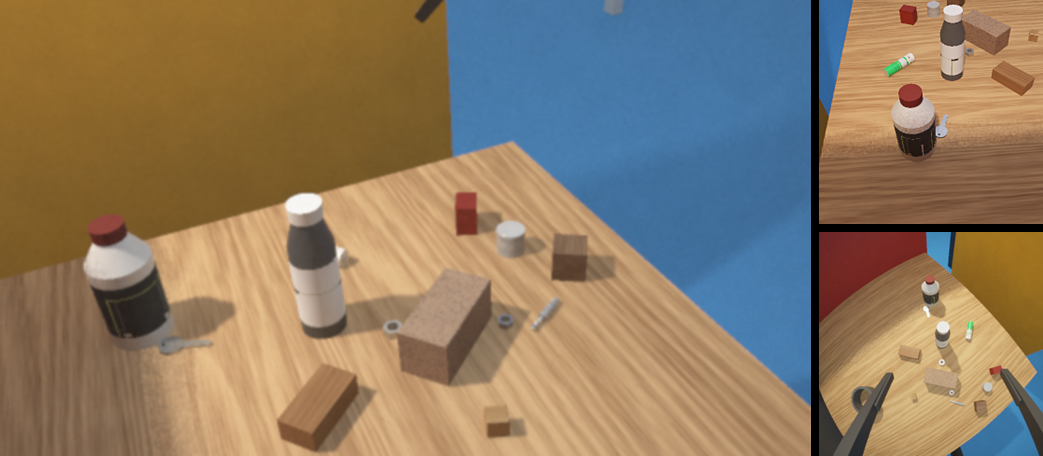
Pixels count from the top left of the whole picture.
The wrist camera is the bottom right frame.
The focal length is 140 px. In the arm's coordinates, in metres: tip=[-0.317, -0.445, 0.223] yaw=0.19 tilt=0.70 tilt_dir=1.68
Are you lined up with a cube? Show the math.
Cube: at (980, 406)
Going straight down, the gripper lands at: (941, 380)
Error right in the picture ~ 0.113 m
Error up in the picture ~ -0.088 m
Picture right, in the arm's axes = (cos(yaw), sin(yaw)) = (cos(0.19), sin(0.19)) = (0.982, 0.189)
Picture up, in the arm's axes = (-sin(yaw), cos(yaw)) = (-0.189, 0.982)
Move = error right * picture right + error up * picture up = 0.113 * (0.982, 0.189) + (-0.088) * (-0.189, 0.982) = (0.128, -0.065) m
Target = tip + move = (-0.317, -0.445) + (0.128, -0.065) = (-0.189, -0.510) m
Distance to move = sqrt(0.128**2 + (-0.065)**2) = 0.144 m
Lined up (within 0.02 m)? 0.144 >= 0.02, so no
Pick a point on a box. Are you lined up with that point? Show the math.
Box: at (941, 377)
Going straight down, the gripper lands at: (941, 380)
Error right in the picture ~ -0.001 m
Error up in the picture ~ 0.006 m
Picture right, in the arm's axes = (cos(yaw), sin(yaw)) = (cos(0.19), sin(0.19)) = (0.982, 0.189)
Picture up, in the arm's axes = (-sin(yaw), cos(yaw)) = (-0.189, 0.982)
Move = error right * picture right + error up * picture up = -0.001 * (0.982, 0.189) + 0.006 * (-0.189, 0.982) = (-0.002, 0.006) m
Target = tip + move = (-0.317, -0.445) + (-0.002, 0.006) = (-0.319, -0.439) m
Distance to move = sqrt((-0.002)**2 + 0.006**2) = 0.006 m
Lined up (within 0.02 m)? 0.006 < 0.02, so yes
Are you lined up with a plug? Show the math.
Plug: at (958, 402)
Going straight down, the gripper lands at: (941, 380)
Error right in the picture ~ 0.049 m
Error up in the picture ~ -0.074 m
Picture right, in the arm's axes = (cos(yaw), sin(yaw)) = (cos(0.19), sin(0.19)) = (0.982, 0.189)
Picture up, in the arm's axes = (-sin(yaw), cos(yaw)) = (-0.189, 0.982)
Move = error right * picture right + error up * picture up = 0.049 * (0.982, 0.189) + (-0.074) * (-0.189, 0.982) = (0.062, -0.063) m
Target = tip + move = (-0.317, -0.445) + (0.062, -0.063) = (-0.255, -0.508) m
Distance to move = sqrt(0.062**2 + (-0.063)**2) = 0.088 m
Lined up (within 0.02 m)? 0.088 >= 0.02, so no
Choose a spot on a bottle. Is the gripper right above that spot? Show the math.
Bottle: at (942, 334)
Going straight down, the gripper lands at: (941, 380)
Error right in the picture ~ 0.005 m
Error up in the picture ~ 0.110 m
Picture right, in the arm's axes = (cos(yaw), sin(yaw)) = (cos(0.19), sin(0.19)) = (0.982, 0.189)
Picture up, in the arm's axes = (-sin(yaw), cos(yaw)) = (-0.189, 0.982)
Move = error right * picture right + error up * picture up = 0.005 * (0.982, 0.189) + 0.110 * (-0.189, 0.982) = (-0.016, 0.109) m
Target = tip + move = (-0.317, -0.445) + (-0.016, 0.109) = (-0.333, -0.336) m
Distance to move = sqrt((-0.016)**2 + 0.109**2) = 0.110 m
Lined up (within 0.02 m)? 0.110 >= 0.02, so no
